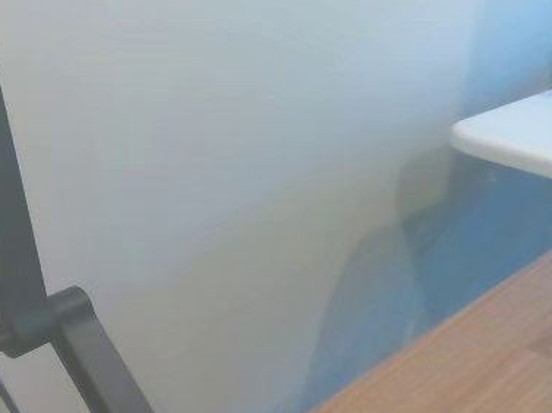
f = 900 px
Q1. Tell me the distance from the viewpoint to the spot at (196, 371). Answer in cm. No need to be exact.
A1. Looks like 86 cm.

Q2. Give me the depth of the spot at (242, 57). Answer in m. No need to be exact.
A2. Looks like 0.77 m.

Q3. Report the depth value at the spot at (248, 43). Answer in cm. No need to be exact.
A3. It's 77 cm away.

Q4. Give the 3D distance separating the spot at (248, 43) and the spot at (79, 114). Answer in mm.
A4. It comes to 179 mm.

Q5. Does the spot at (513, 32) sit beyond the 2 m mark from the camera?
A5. no

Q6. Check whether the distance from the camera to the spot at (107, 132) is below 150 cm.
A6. yes

